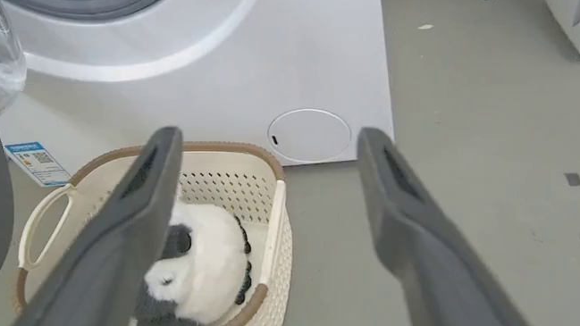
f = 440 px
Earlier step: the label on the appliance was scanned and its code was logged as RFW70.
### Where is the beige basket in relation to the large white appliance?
The beige basket is on the floor in front of the large white appliance.

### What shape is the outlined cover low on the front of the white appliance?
Oval, nearly round

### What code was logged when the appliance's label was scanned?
The code logged from the label was RFW70.

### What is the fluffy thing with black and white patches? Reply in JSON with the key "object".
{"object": "plush toy"}

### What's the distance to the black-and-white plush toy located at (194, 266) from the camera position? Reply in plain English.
Around 46.0cm.

